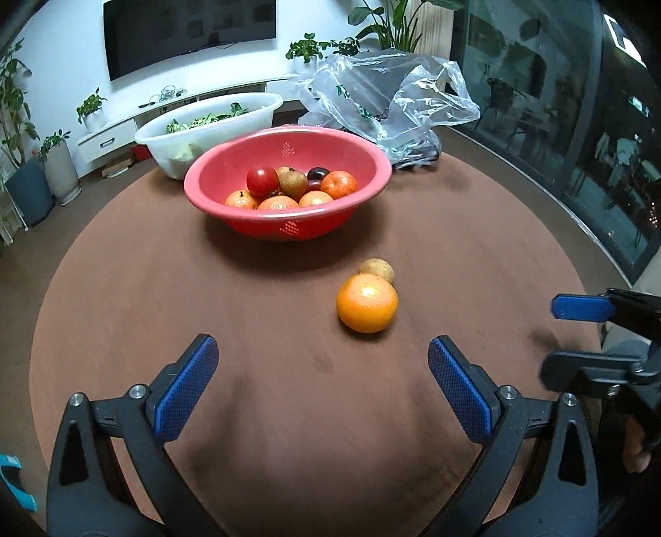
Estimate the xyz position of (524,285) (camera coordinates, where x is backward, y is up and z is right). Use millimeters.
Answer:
(-195, -20, 201)

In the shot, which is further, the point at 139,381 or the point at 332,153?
the point at 332,153

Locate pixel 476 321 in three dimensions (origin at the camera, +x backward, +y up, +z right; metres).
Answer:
(-0.172, -0.045, 0.121)

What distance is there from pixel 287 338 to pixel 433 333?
0.10 metres

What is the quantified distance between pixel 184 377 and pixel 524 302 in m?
0.26

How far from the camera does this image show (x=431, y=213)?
0.870ft

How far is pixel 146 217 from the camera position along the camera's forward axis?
10.27 inches

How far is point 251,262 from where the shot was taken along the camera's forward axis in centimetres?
21.2

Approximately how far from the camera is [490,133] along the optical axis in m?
1.90

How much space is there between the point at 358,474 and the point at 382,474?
0.01 metres

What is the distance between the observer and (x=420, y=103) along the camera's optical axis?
258mm

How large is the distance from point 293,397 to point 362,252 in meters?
0.13

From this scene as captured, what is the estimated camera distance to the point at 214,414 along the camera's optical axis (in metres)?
0.13

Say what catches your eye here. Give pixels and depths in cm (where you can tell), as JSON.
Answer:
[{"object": "red tomato", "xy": [262, 181], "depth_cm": 21.8}, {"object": "crumpled clear plastic bag", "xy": [393, 95]}, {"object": "red basket", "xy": [231, 174], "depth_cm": 26.6}, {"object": "white tub", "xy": [165, 136], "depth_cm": 22.7}, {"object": "small tan fruit", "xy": [377, 271]}, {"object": "round brown table", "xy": [165, 298], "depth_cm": 18.4}]

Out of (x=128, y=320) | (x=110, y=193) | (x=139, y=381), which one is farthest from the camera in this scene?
(x=110, y=193)

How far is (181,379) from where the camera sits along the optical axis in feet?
0.24

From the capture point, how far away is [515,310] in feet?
0.58

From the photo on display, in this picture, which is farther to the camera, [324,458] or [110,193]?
[110,193]
